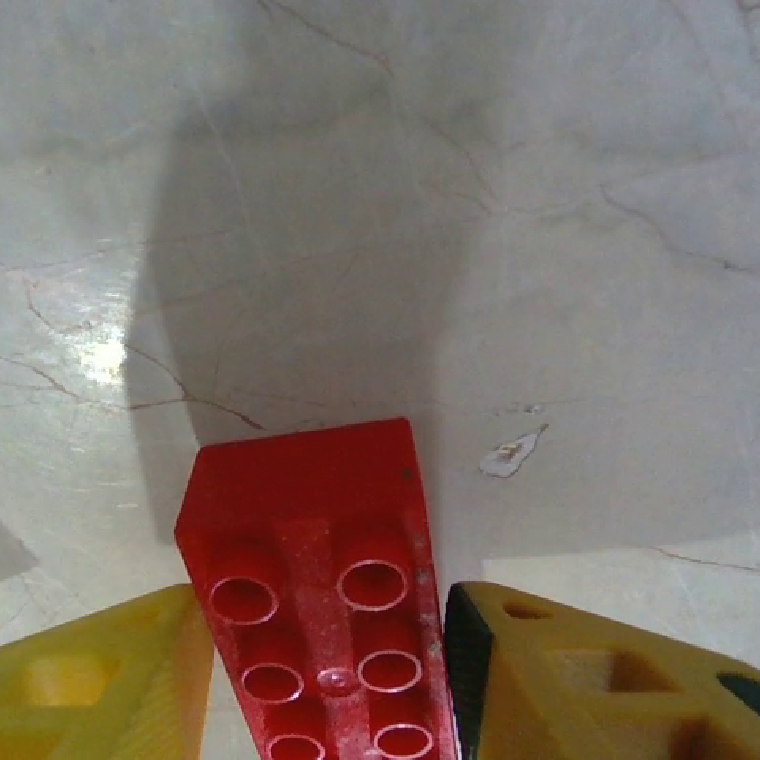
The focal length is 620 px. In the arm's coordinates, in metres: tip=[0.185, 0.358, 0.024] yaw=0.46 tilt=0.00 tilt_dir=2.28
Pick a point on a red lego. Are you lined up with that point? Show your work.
Red lego: pixel (304, 537)
Going straight down, the gripper lands at: (330, 616)
Error right in the image ≈ -0.003 m
Error up in the image ≈ 0.021 m
Image right, in the arm's axes = (cos(yaw), sin(yaw)) = (cos(0.46), sin(0.46)) = (0.896, 0.444)
Image up, in the arm's axes = (-sin(yaw), cos(yaw)) = (-0.444, 0.896)
Move = error right × image right + error up × image up = -0.003 × (0.896, 0.444) + 0.021 × (-0.444, 0.896) = (-0.012, 0.017) m
Goal = tip + move = (0.185, 0.358) + (-0.012, 0.017) = (0.173, 0.375) m
Length of the move = √((-0.012)² + 0.017²) = 0.021 m
Lined up (within 0.02 m)? 0.021 ≥ 0.02, so no
